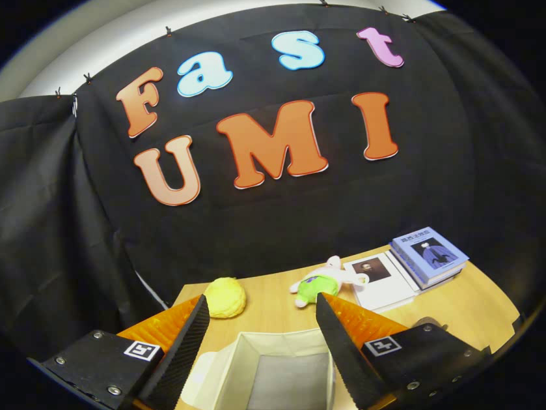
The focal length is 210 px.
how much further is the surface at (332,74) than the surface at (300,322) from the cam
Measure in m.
0.128m.
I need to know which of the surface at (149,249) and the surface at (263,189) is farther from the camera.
The surface at (149,249).
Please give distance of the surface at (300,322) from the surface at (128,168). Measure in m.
0.985m.
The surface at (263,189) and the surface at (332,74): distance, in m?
0.590m.
